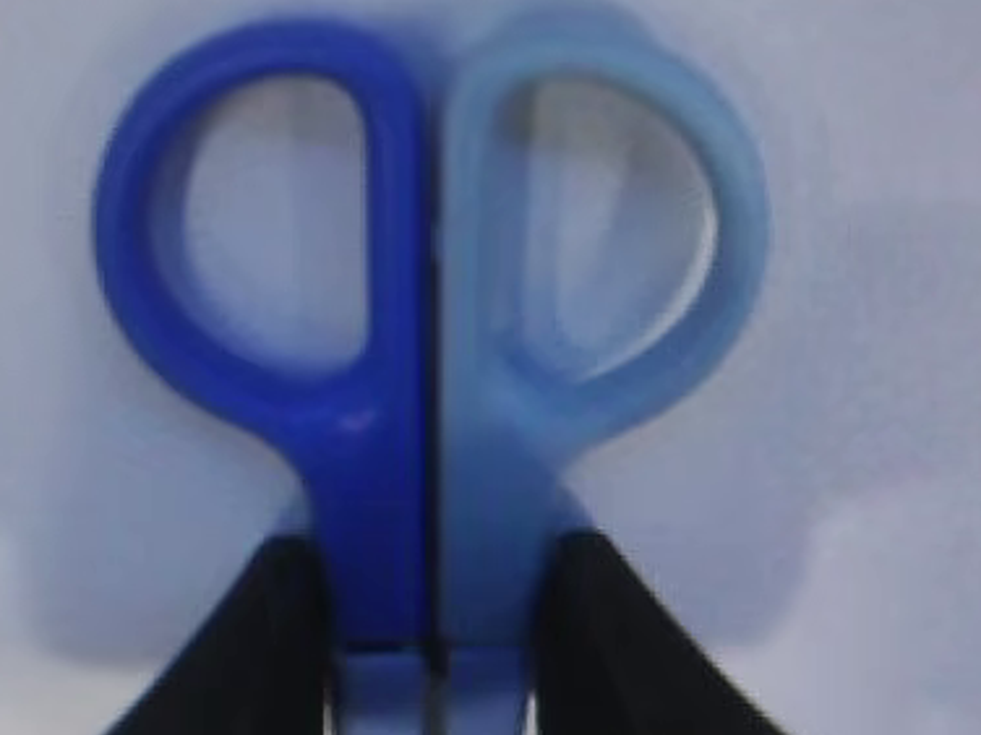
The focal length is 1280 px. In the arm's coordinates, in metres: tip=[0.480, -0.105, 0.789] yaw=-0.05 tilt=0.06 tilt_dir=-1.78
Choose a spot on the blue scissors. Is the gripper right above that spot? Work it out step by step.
Blue scissors: at (426, 342)
Going straight down, the gripper lands at: (423, 573)
Error right in the image ≈ 0.001 m
Error up in the image ≈ 0.027 m
Image right, in the arm's axes = (cos(yaw), sin(yaw)) = (cos(-0.05), sin(-0.05)) = (0.999, -0.050)
Image up, in the arm's axes = (-sin(yaw), cos(yaw)) = (0.050, 0.999)
Move = error right × image right + error up × image up = 0.001 × (0.999, -0.050) + 0.027 × (0.050, 0.999) = (0.002, 0.027) m
New position = tip + move = (0.480, -0.105) + (0.002, 0.027) = (0.482, -0.078) m
Distance to move = √(0.002² + 0.027²) = 0.027 m
Lined up (within 0.02 m)? 0.027 ≥ 0.02, so no
